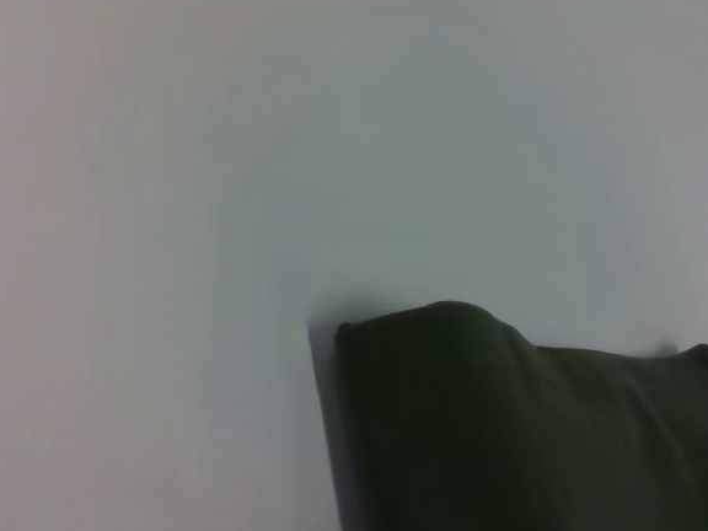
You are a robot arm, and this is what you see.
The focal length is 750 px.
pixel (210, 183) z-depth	8.1 inches
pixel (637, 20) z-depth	19.4 inches
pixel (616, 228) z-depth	14.6 inches
